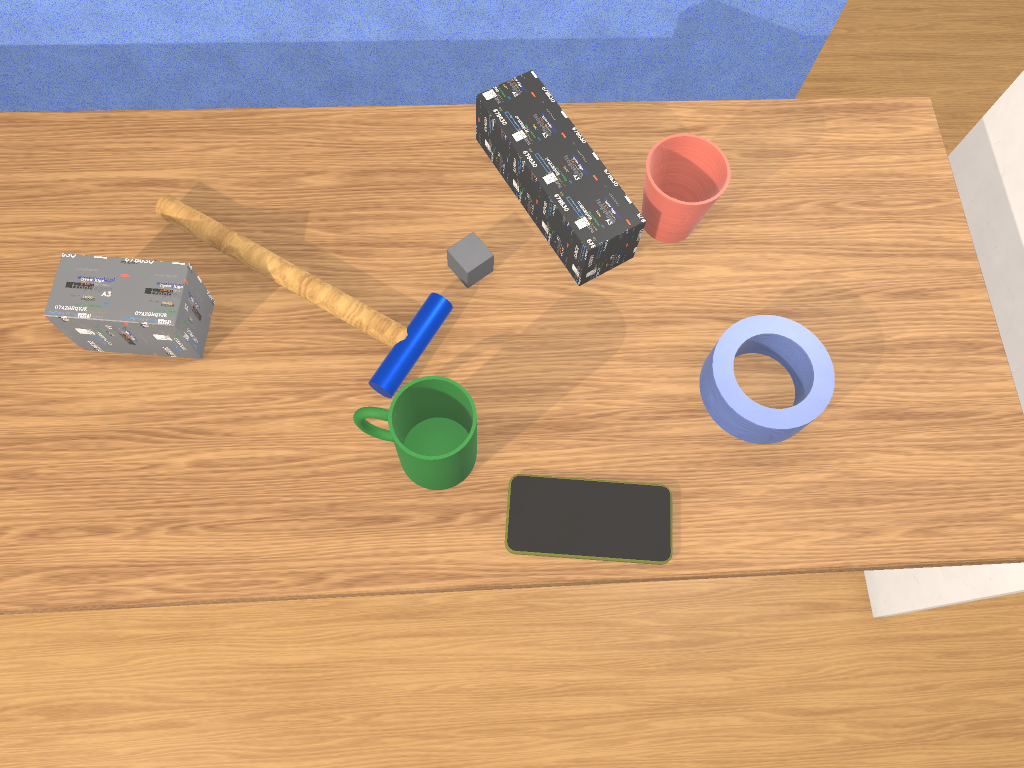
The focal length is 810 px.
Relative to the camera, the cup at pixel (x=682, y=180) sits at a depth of 84.3 centimeters.
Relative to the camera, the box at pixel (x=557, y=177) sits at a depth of 79.1 centimeters.
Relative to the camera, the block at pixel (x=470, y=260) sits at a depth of 79.7 centimeters.
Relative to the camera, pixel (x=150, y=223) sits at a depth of 83.5 centimeters.
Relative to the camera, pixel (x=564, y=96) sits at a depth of 130.1 centimeters.
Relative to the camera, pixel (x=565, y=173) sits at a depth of 79.3 centimeters.
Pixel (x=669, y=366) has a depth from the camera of 80.2 centimeters.
